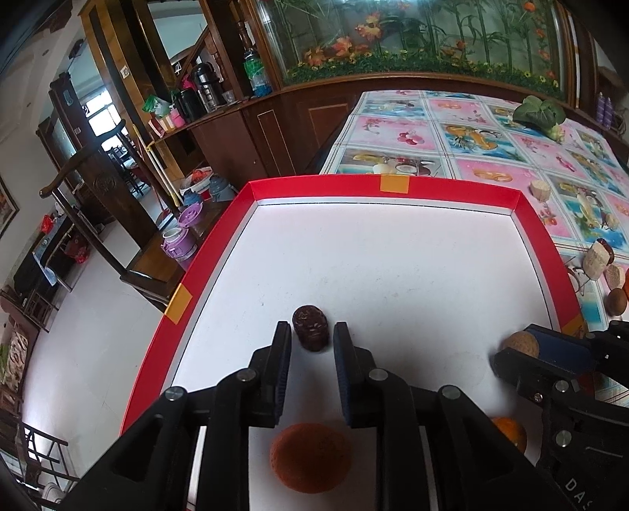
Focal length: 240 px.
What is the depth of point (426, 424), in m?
0.061
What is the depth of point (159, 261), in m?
0.715
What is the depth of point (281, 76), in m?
1.064
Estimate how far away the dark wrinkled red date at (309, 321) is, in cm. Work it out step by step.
Physical size ≈ 2.7 cm
Opposite edges: (305, 305), (318, 352)
Size in the image = sqrt((318 - 305)^2 + (352 - 305)^2) = 49 px
Depth = focal length * physical size / size in the image = 240 * 2.7 / 49 = 13.2 cm
